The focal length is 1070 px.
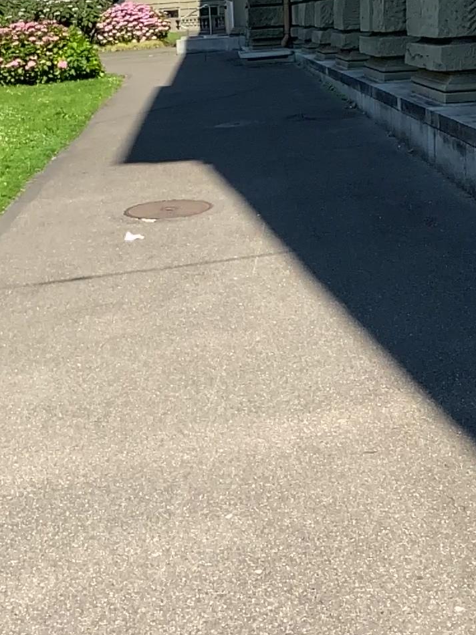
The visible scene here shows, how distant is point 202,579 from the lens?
2878 mm

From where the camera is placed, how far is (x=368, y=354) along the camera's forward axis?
4.50 meters

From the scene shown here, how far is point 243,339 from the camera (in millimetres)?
4734

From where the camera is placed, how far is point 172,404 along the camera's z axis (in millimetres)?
4105

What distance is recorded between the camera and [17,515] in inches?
130

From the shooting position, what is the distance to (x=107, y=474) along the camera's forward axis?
3552mm

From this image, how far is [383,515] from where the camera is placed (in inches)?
124
